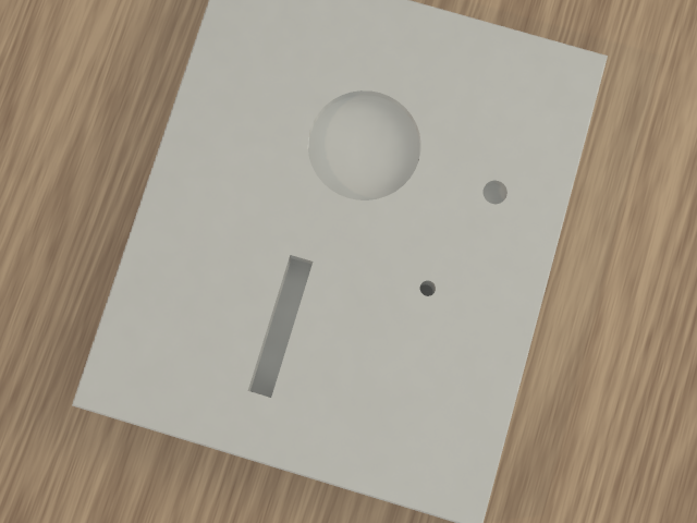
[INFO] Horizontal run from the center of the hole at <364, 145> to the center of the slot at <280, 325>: 6.4 cm
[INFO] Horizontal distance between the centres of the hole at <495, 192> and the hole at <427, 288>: 3.8 cm
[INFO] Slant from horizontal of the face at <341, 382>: 0 deg
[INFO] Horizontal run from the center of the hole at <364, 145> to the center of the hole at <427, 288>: 5.1 cm
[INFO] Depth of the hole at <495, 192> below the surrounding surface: 0.4 cm
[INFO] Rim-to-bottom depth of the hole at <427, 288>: 1.0 cm
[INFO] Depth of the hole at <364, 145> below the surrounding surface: 0.4 cm
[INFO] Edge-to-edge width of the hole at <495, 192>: 0.8 cm
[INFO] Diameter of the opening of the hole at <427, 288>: 0.5 cm
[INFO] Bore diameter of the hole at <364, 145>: 3.7 cm
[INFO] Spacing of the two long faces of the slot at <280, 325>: 0.8 cm
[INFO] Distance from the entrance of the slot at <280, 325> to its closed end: 0.7 cm
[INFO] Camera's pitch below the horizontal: 81 deg
